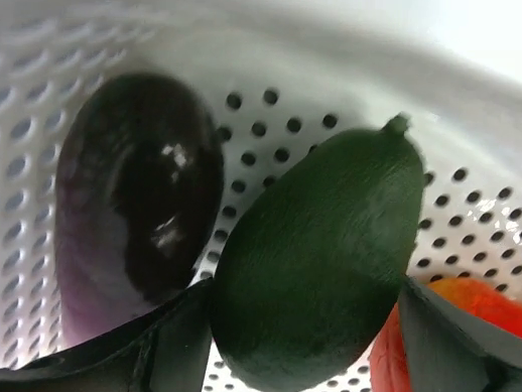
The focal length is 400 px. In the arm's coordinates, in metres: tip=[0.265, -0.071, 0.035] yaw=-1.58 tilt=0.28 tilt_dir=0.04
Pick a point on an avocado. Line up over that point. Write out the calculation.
Avocado: pixel (312, 263)
Where the gripper would land: (306, 286)
Error right in the picture ≈ 0.003 m
Error up in the picture ≈ 0.030 m
Picture right, in the arm's axes = (cos(yaw), sin(yaw)) = (cos(-1.58), sin(-1.58)) = (-0.009, -1.000)
Picture up, in the arm's axes = (-sin(yaw), cos(yaw)) = (1.000, -0.009)
Move = error right * picture right + error up * picture up = 0.003 * (-0.009, -1.000) + 0.030 * (1.000, -0.009) = (0.030, -0.003) m
Target = tip + move = (0.265, -0.071) + (0.030, -0.003) = (0.295, -0.074) m
Distance to move = sqrt(0.030^2 + (-0.003)^2) = 0.030 m
Lined up to begin with (within 0.02 m)? 0.030 >= 0.02, so no
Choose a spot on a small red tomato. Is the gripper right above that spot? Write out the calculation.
Small red tomato: pixel (474, 296)
Where the gripper would land: (306, 286)
Error right in the picture ≈ 0.064 m
Error up in the picture ≈ -0.005 m
Picture right, in the arm's axes = (cos(yaw), sin(yaw)) = (cos(-1.58), sin(-1.58)) = (-0.009, -1.000)
Picture up, in the arm's axes = (-sin(yaw), cos(yaw)) = (1.000, -0.009)
Move = error right * picture right + error up * picture up = 0.064 * (-0.009, -1.000) + (-0.005) * (1.000, -0.009) = (-0.006, -0.064) m
Target = tip + move = (0.265, -0.071) + (-0.006, -0.064) = (0.259, -0.135) m
Distance to move = sqrt((-0.006)^2 + (-0.064)^2) = 0.064 m
Lined up (within 0.02 m)? 0.064 >= 0.02, so no
